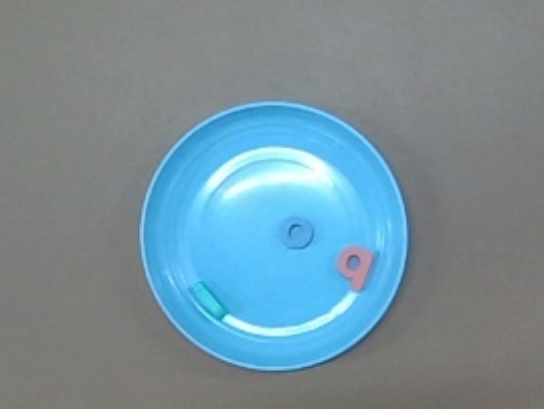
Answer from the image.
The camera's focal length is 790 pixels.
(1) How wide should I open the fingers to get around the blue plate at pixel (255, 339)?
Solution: 20.1 cm
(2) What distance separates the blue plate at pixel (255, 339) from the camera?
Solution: 59.8 cm
